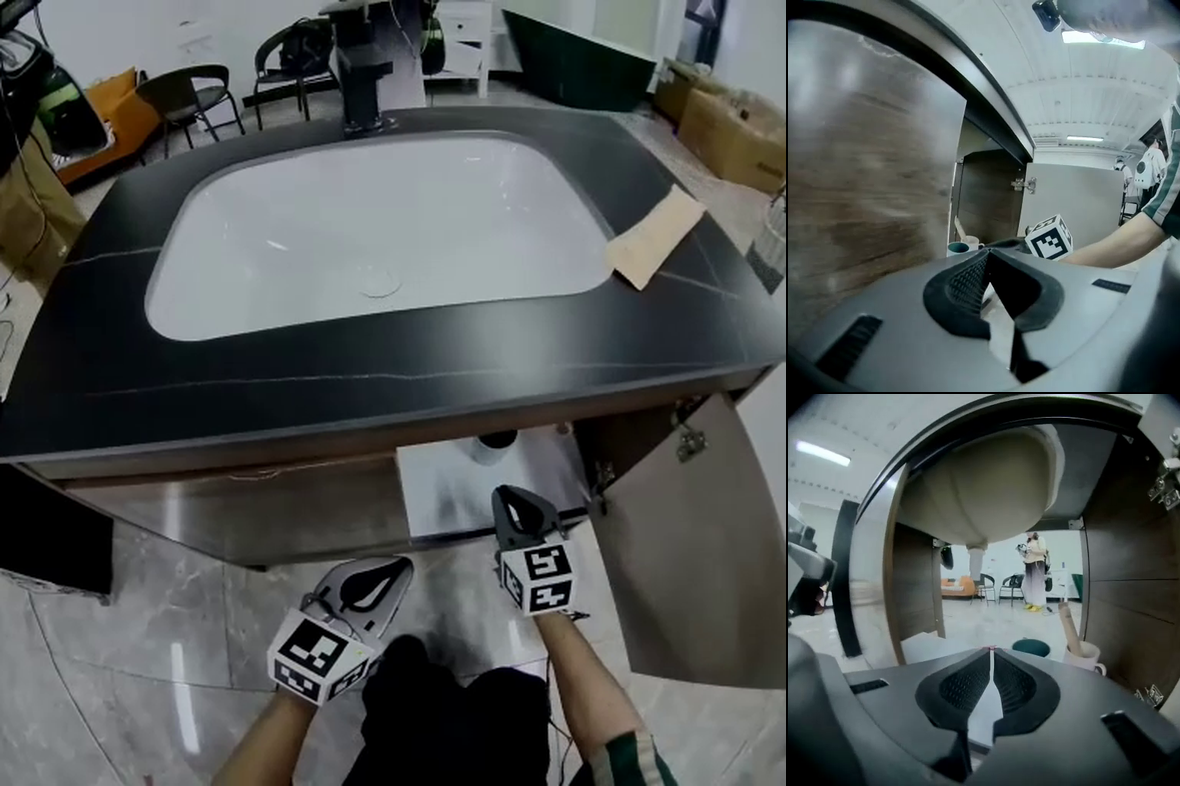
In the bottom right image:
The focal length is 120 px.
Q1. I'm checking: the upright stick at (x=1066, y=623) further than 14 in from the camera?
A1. nope

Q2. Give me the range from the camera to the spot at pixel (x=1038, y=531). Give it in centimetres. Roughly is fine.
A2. ~43 cm

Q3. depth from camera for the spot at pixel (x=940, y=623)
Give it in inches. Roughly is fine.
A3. ~26 in

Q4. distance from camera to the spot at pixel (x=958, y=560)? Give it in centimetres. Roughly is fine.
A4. ~379 cm

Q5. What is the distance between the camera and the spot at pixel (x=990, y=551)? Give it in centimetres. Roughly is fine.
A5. ~334 cm

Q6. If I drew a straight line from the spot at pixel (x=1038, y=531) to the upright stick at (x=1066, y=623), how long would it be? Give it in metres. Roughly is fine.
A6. ~0.39 m

